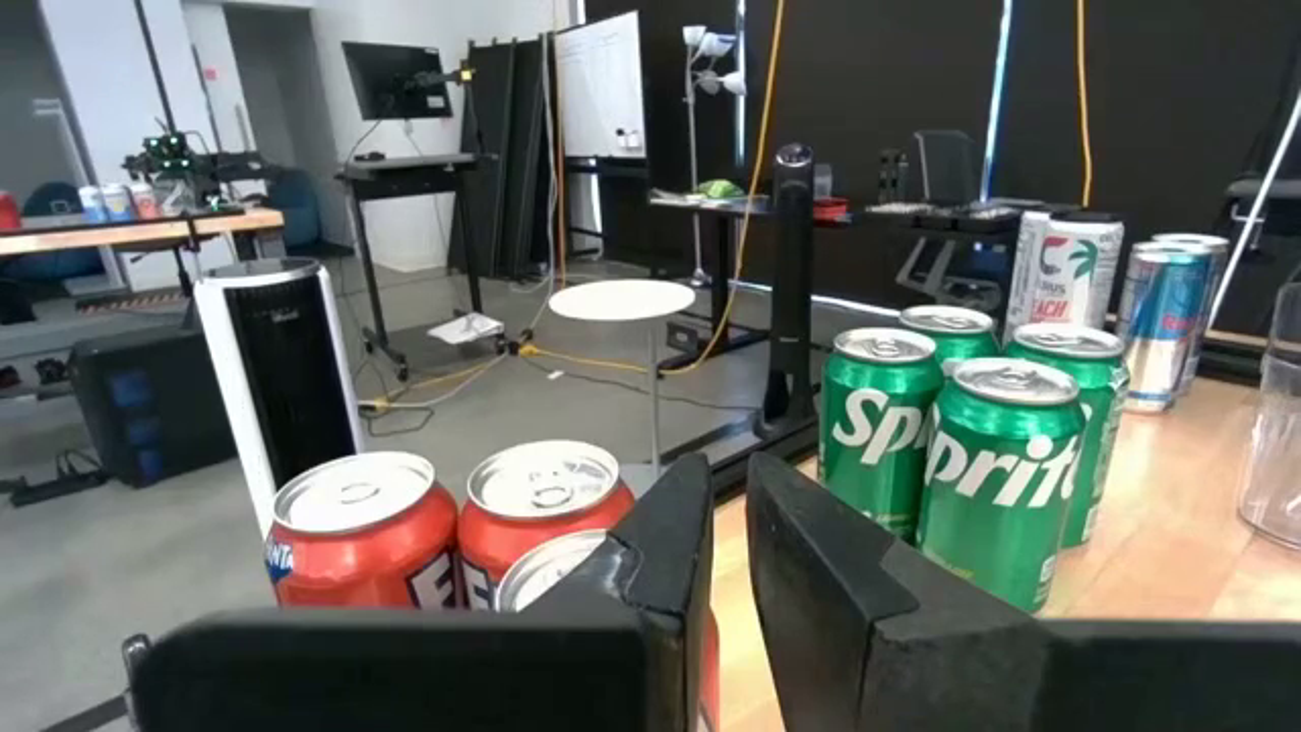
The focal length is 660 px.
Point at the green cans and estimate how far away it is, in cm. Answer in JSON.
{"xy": [997, 458], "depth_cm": 29.6}
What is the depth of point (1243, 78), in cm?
242.0
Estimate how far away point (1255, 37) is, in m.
2.370
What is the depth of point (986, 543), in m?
0.312
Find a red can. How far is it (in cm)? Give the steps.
Location: (368, 533)
Edges: (265, 539), (455, 526)
Span in the image = sqrt((455 - 265)^2 + (539 - 526)^2) = 190 px
True span ≈ 6.6 cm
Distance from the camera = focal length * true span / span in the image = 660 * 6.6 / 190 = 22.9 cm
